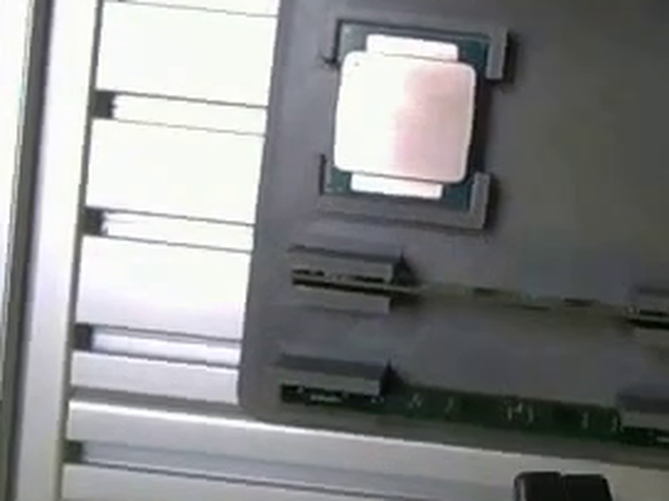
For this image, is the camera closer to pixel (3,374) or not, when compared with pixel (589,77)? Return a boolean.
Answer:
False
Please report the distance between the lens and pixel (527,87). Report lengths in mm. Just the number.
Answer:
306
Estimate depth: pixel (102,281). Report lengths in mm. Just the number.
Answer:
343
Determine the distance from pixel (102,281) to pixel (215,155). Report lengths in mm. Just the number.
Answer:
58
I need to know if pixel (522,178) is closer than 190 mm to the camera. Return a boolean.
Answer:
False
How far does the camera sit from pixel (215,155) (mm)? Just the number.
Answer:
333
